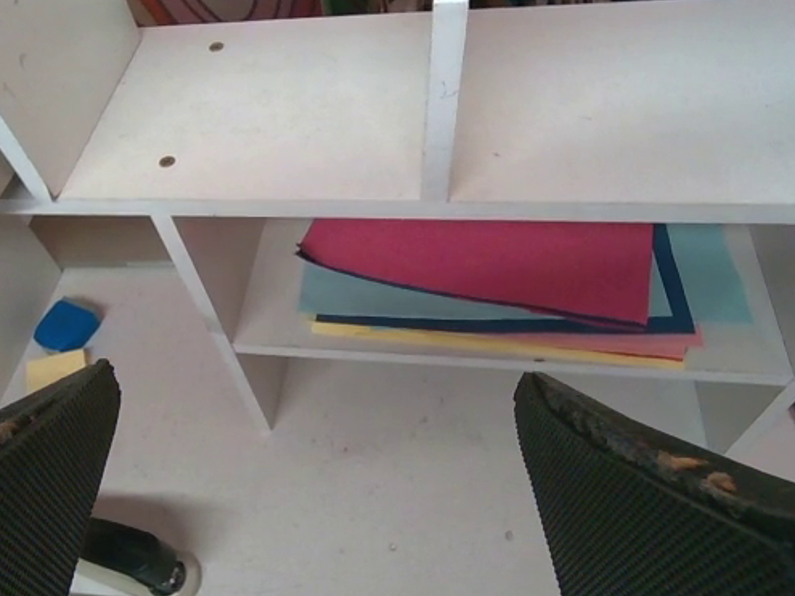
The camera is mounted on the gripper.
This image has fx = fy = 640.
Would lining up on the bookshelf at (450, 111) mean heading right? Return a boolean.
true
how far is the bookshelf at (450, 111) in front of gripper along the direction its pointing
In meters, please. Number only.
0.118
